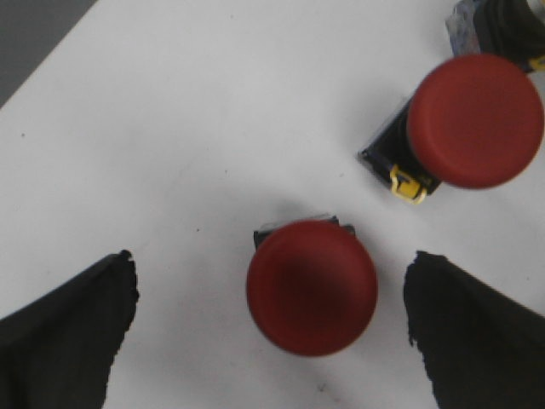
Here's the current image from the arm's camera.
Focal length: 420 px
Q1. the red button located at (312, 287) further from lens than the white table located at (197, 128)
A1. no

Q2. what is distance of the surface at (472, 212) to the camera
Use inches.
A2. 7.7in

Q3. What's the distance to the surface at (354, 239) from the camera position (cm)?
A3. 12.4cm

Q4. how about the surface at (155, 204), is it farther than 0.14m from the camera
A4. yes

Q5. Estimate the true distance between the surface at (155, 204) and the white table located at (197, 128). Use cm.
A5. 4.1cm

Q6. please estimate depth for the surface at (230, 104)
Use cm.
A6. 19.8cm

